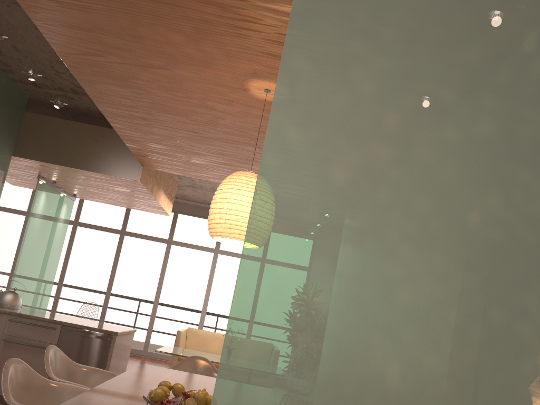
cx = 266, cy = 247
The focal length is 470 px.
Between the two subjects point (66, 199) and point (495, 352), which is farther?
point (66, 199)

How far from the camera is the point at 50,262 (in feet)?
23.9

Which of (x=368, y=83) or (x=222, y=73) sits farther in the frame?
(x=222, y=73)

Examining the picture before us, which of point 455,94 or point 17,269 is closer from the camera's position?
point 455,94

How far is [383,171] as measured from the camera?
0.63ft

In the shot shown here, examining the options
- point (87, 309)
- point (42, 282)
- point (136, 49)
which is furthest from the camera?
point (87, 309)

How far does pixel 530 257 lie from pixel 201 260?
9843 millimetres

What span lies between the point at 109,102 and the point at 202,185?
15.4ft

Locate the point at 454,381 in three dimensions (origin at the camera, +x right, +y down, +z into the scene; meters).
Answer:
(0.07, 0.05, 0.18)

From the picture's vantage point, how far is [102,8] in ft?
8.19

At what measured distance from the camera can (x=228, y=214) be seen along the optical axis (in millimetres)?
2744

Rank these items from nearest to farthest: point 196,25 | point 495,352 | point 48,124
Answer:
point 495,352, point 196,25, point 48,124

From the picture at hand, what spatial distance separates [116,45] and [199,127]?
117 cm

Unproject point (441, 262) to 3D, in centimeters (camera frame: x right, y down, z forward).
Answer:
(7, 1, 19)

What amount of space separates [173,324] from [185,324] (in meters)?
0.24

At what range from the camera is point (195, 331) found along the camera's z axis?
8515 mm

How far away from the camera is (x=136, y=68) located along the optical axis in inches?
122

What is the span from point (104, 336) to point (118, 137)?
2451 mm

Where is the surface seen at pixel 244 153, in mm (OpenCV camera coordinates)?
(-209, -887, 4394)

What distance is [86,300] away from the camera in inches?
383

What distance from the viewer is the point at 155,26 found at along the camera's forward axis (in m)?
2.56

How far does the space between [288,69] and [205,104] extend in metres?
3.44

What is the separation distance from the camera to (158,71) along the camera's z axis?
122 inches
